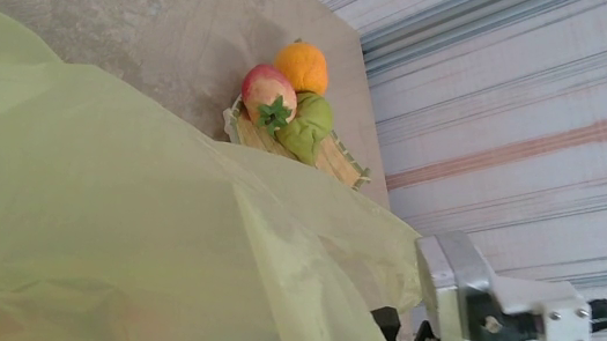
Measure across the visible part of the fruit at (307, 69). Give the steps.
Actual span: about 6.3 cm
Edges: (287, 46), (325, 90)
Apparent span = sqrt((325 - 287)^2 + (90 - 46)^2) = 58 px
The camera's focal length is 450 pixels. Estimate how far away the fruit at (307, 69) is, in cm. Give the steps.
Depth = focal length * actual span / apparent span = 450 * 6.3 / 58 = 48.9 cm
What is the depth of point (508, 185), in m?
0.75
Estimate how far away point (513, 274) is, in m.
0.75
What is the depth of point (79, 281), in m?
0.27
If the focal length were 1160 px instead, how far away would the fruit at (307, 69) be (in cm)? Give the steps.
Depth = focal length * actual span / apparent span = 1160 * 6.3 / 58 = 126.0 cm
